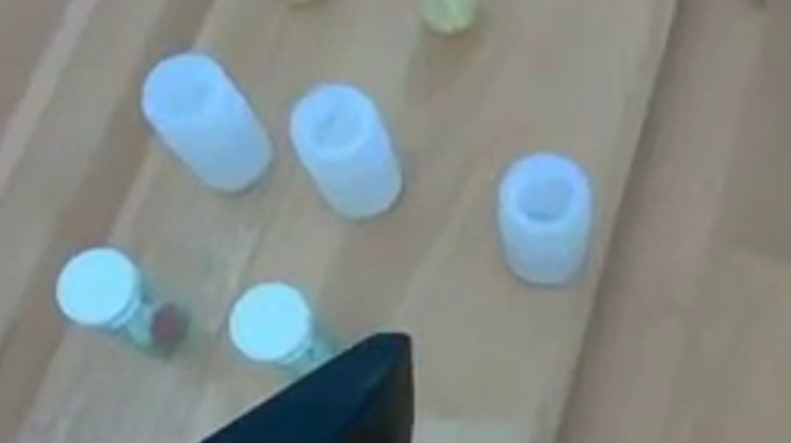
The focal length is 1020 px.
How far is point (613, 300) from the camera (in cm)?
44.6
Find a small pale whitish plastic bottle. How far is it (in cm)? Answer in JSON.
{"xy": [105, 293], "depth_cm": 34.0}
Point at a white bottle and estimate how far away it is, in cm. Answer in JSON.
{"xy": [202, 120], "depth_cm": 36.6}
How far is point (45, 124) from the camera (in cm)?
47.6
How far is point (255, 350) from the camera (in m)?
0.333
